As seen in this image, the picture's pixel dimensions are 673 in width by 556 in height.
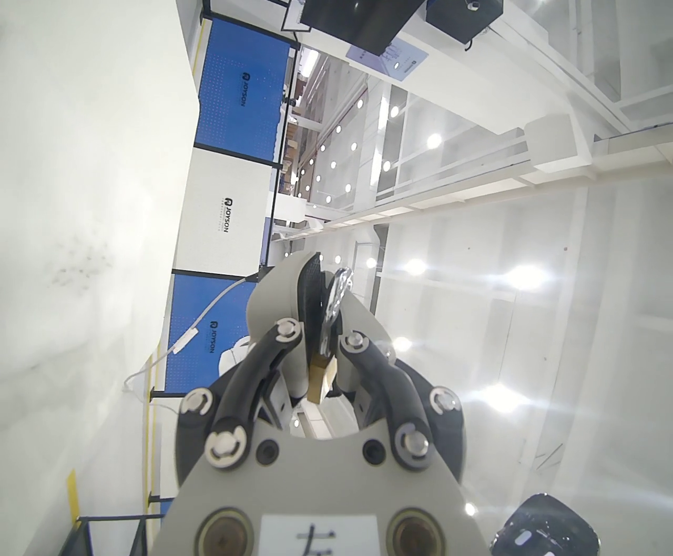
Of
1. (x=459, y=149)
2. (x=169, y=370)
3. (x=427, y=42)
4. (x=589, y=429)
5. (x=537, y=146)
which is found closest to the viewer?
(x=427, y=42)

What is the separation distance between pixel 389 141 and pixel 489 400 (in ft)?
28.11

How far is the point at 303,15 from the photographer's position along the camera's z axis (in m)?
2.01

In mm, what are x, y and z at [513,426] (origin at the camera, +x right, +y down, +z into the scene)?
(4456, 3538, 5702)

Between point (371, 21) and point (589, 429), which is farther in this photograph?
point (589, 429)

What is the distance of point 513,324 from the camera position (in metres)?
5.81

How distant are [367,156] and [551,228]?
622.1 centimetres

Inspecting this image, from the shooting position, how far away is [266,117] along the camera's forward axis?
2985mm

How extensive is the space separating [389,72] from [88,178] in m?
4.23

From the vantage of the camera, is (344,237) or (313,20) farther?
(344,237)

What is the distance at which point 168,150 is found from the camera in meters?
0.42

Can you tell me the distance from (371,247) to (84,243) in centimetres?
1009.1

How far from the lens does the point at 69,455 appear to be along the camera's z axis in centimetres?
24.7

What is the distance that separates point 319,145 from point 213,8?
8.88 meters

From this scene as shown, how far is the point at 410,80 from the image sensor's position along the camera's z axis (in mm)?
3371

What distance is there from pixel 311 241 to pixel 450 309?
22.631 ft

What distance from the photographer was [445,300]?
295.26 inches

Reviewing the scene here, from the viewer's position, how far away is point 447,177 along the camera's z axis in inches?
271.94

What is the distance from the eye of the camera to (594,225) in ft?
13.85

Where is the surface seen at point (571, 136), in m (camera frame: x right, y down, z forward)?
(3.378, -1.963, 3.169)

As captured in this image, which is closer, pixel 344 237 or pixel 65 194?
pixel 65 194

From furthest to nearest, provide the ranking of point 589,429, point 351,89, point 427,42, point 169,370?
point 351,89
point 589,429
point 169,370
point 427,42

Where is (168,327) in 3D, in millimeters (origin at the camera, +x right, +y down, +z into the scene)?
(-1965, 602, 3052)
